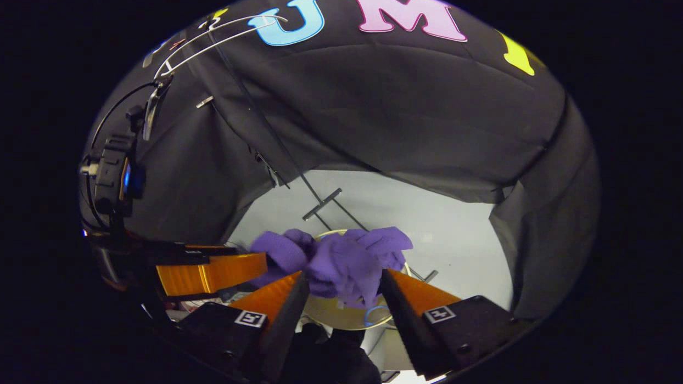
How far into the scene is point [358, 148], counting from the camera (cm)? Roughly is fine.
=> That's 90 cm.
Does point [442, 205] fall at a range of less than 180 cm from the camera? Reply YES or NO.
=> YES
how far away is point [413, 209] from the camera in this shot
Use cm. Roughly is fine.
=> Roughly 103 cm.
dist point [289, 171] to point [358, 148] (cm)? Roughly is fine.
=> Looks like 59 cm.
